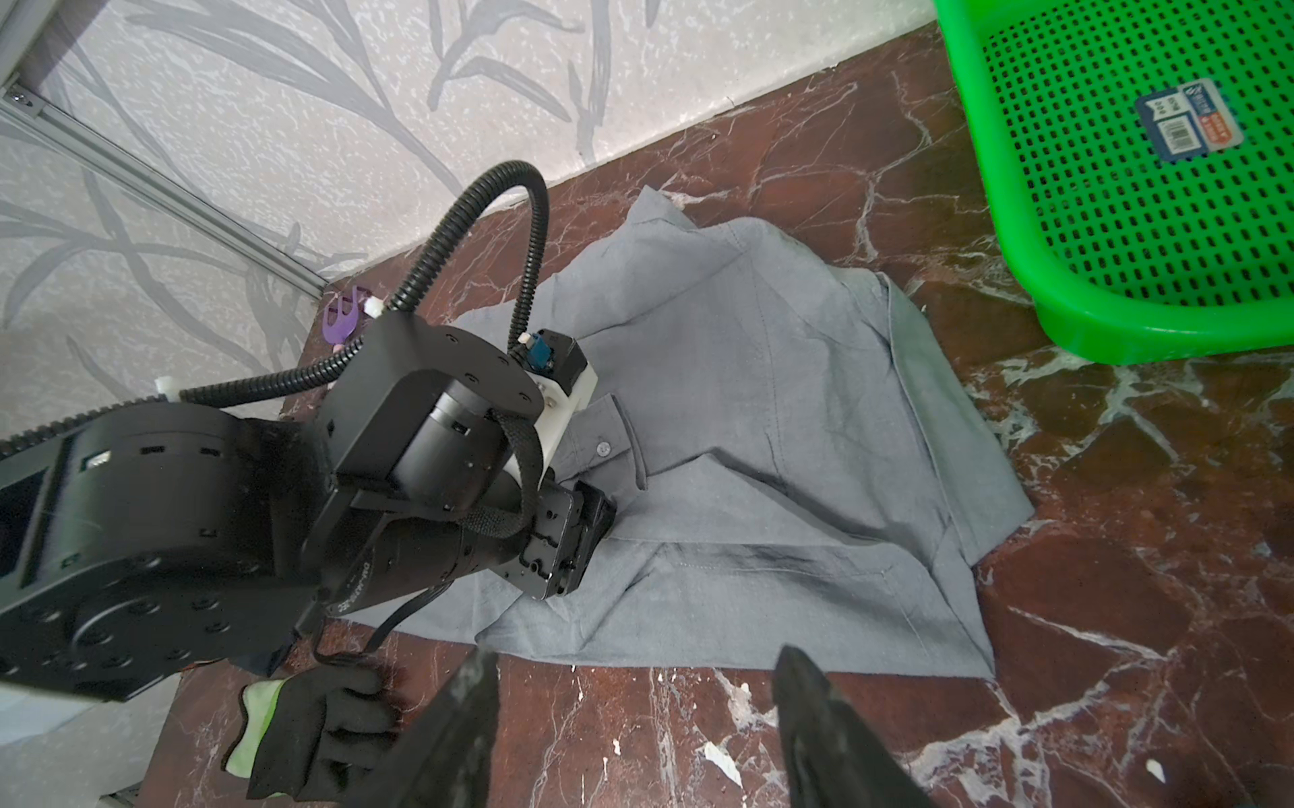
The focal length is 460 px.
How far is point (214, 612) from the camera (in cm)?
14.5
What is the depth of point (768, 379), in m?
0.335
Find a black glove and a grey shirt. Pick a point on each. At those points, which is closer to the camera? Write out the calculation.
Black glove: at (317, 736), depth ≈ 41.7 cm
Grey shirt: at (806, 475), depth ≈ 30.9 cm
Compare the depths: 30.9 < 41.7
Answer: grey shirt
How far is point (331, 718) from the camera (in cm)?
41.3
